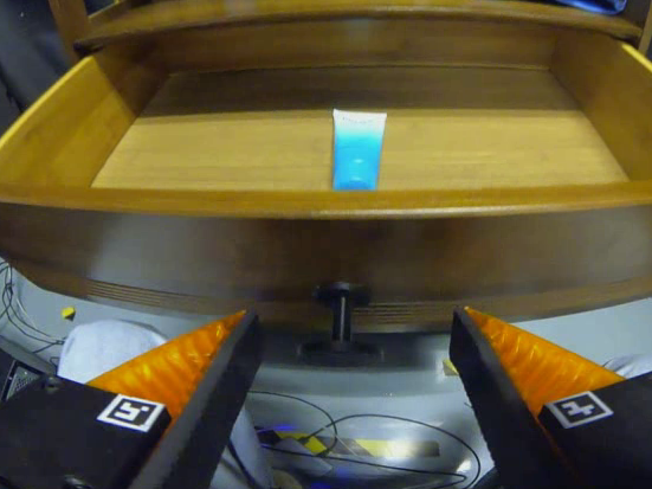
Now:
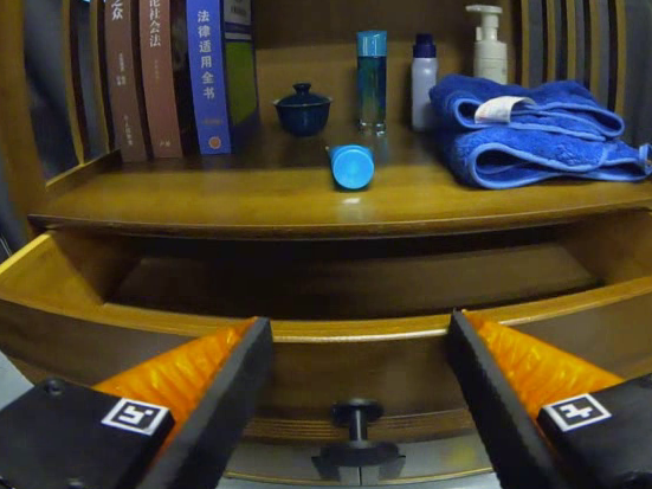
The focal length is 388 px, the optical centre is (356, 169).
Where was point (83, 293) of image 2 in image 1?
[116, 110]
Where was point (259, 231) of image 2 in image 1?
[279, 18]
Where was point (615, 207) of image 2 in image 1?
[583, 25]
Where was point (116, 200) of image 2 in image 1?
[152, 18]
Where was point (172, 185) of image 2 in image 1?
[199, 2]
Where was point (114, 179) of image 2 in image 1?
[147, 8]
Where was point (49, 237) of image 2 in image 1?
[91, 59]
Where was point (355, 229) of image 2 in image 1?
[358, 12]
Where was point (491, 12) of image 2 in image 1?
out of view
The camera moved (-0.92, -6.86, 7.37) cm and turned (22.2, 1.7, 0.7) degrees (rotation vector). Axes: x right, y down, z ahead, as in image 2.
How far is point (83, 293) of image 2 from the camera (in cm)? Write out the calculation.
Match in image 1: (116, 110)
Lens distortion: too large to triangulate
Depth ≈ 27.7 cm
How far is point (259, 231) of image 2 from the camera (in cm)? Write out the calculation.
Match in image 1: (279, 18)
Lens distortion: too large to triangulate
Depth ≈ 25.2 cm
